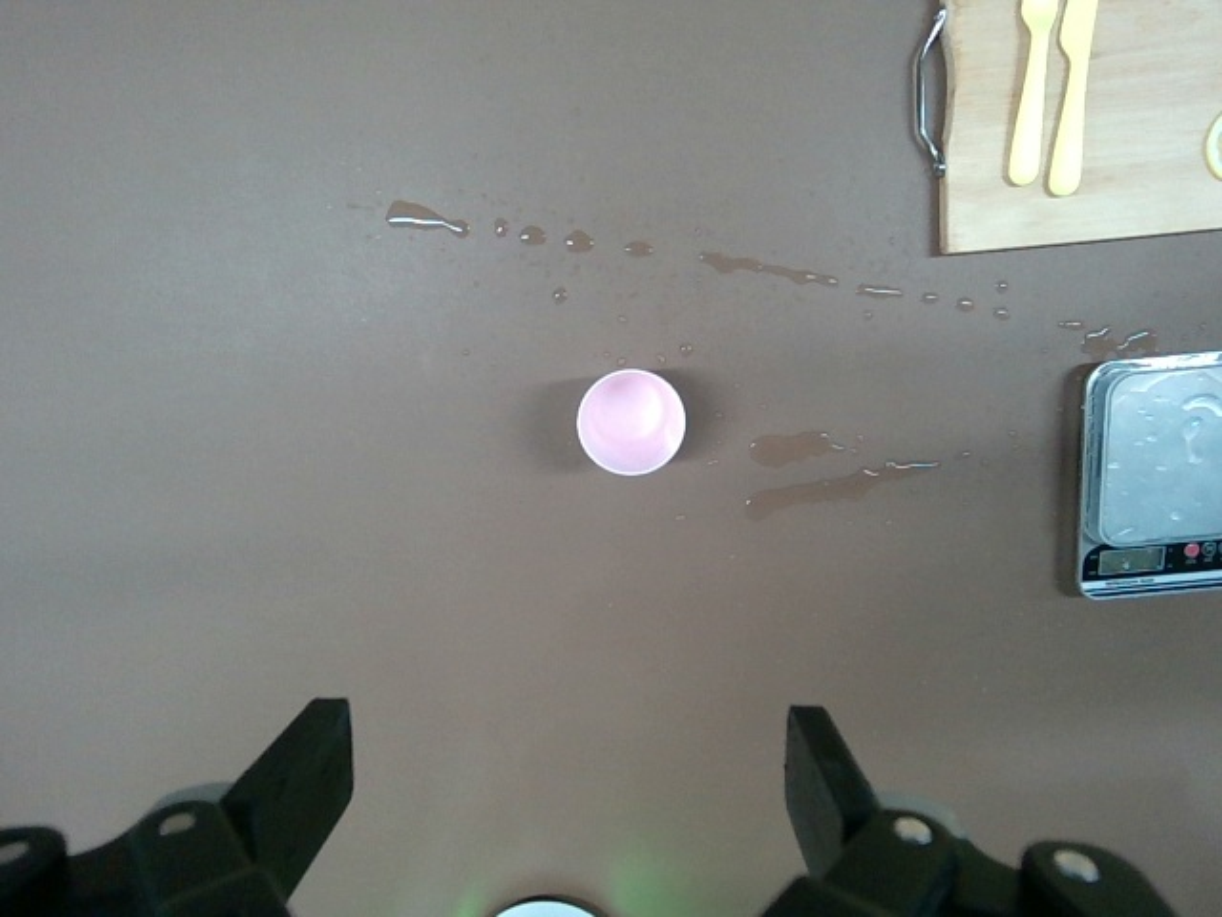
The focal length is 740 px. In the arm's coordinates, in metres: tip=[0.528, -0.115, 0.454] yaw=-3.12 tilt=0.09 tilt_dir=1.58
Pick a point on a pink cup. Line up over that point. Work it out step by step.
Pink cup: at (634, 423)
Where the gripper would land: (603, 454)
Error right in the picture ≈ 0.025 m
Error up in the picture ≈ 0.019 m
Picture right, in the arm's axes = (cos(yaw), sin(yaw)) = (cos(-3.12), sin(-3.12)) = (-1.000, -0.022)
Picture up, in the arm's axes = (-sin(yaw), cos(yaw)) = (0.022, -1.000)
Move = error right * picture right + error up * picture up = 0.025 * (-1.000, -0.022) + 0.019 * (0.022, -1.000) = (-0.025, -0.020) m
Target = tip + move = (0.528, -0.115) + (-0.025, -0.020) = (0.503, -0.135) m
Length of the move = sqrt((-0.025)^2 + (-0.020)^2) = 0.032 m
Lined up before the move (within 0.02 m)? 0.032 >= 0.02, so no
